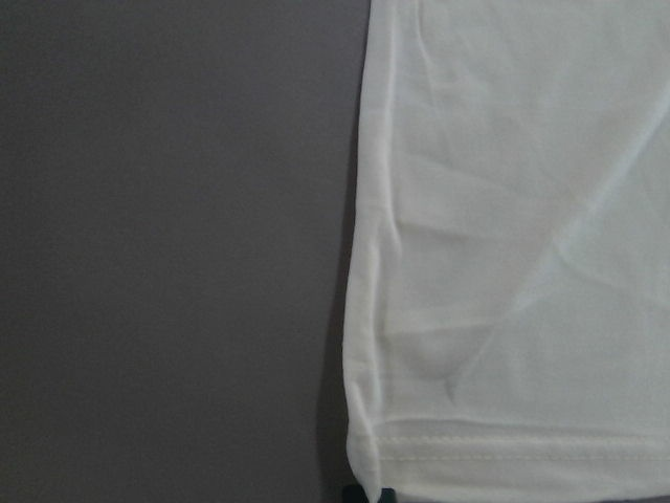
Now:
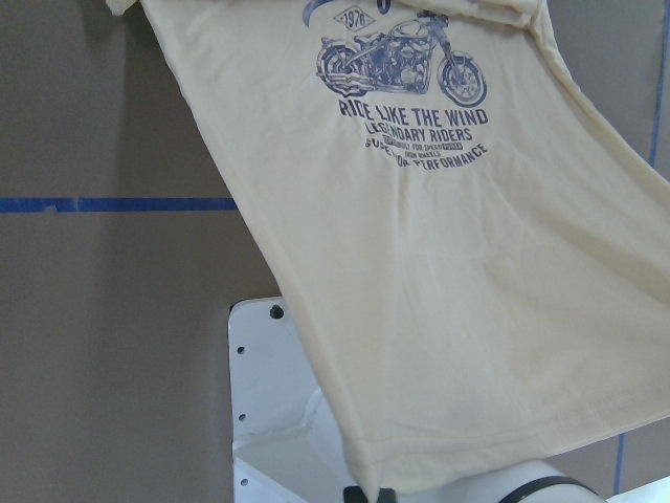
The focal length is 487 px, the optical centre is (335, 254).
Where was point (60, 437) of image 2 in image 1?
out of view
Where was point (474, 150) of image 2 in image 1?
out of view
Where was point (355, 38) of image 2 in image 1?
out of view
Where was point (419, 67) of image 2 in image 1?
out of view
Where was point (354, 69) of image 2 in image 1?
out of view
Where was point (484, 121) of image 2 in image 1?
out of view
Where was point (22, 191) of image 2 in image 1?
out of view
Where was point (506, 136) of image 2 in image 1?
out of view
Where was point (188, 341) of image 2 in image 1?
out of view
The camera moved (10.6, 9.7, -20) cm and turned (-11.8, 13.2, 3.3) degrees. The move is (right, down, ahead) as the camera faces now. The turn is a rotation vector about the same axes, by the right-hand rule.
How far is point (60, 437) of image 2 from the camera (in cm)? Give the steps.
Same point in image 1: out of view, so can't triangulate
Estimated depth ≈ 35.6 cm
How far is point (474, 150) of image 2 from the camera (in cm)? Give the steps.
Same point in image 1: out of view, so can't triangulate
Estimated depth ≈ 42.6 cm
